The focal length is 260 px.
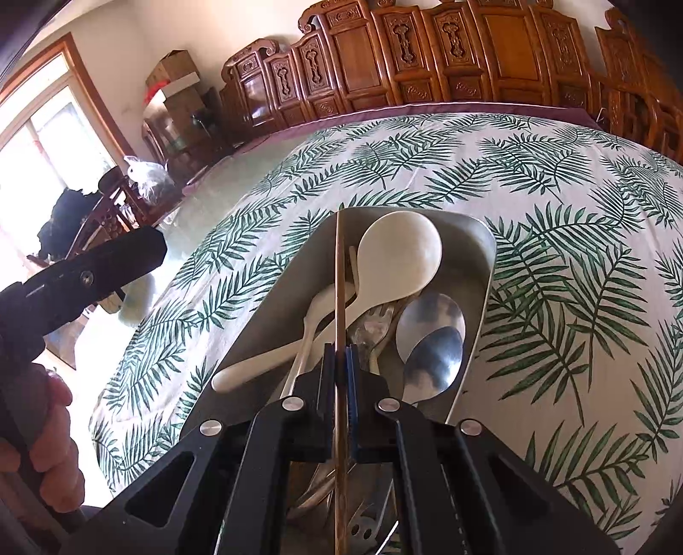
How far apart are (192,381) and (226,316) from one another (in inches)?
2.92

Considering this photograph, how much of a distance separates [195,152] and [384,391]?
180.3 centimetres

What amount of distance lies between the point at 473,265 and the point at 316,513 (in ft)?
0.609

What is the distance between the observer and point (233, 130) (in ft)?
4.906

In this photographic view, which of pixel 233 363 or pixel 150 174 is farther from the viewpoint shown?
pixel 150 174

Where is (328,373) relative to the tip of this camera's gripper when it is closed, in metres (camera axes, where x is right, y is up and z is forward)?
(-0.005, 0.003, -0.030)

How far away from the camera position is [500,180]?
0.234 meters

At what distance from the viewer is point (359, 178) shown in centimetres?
32.8

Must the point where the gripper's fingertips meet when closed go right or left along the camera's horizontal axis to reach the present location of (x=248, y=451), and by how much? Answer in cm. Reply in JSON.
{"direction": "left", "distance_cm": 2.5}

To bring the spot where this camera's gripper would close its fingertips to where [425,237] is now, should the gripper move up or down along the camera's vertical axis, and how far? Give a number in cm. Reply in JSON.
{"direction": "up", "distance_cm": 6.9}

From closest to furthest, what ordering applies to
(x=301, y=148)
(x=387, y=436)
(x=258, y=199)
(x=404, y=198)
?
(x=387, y=436), (x=404, y=198), (x=258, y=199), (x=301, y=148)

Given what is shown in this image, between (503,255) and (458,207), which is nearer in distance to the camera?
(503,255)

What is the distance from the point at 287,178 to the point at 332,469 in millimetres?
428

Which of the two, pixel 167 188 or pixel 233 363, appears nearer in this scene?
pixel 233 363

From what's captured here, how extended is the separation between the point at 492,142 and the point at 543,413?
358 millimetres

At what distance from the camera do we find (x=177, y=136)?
1.283 metres

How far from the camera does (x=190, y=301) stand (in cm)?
28.6

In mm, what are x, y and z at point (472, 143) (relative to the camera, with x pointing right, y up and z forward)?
(194, 212, 306)

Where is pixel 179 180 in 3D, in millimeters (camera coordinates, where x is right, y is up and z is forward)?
(-1006, 671, 1321)

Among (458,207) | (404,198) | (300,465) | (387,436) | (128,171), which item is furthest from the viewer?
(128,171)

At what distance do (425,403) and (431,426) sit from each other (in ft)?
0.245

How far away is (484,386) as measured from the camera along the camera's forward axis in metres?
0.128

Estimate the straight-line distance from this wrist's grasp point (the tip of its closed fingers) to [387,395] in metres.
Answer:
0.045

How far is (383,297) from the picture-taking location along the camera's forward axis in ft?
0.529

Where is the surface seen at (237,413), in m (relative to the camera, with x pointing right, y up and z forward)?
(-0.064, -0.079, 0.143)

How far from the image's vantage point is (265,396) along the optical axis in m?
0.161

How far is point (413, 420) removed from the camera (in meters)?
0.070
